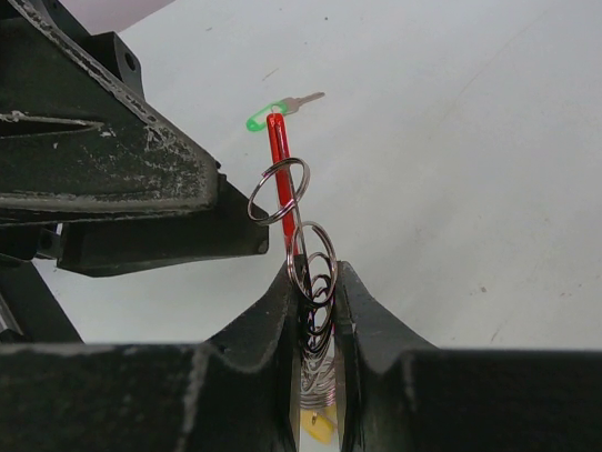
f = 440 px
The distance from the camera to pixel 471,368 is 1.3 inches.
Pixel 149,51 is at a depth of 22.7 inches.
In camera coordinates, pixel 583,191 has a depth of 14.3 inches.
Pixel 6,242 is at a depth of 6.1 inches.
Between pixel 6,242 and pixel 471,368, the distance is 6.6 inches.
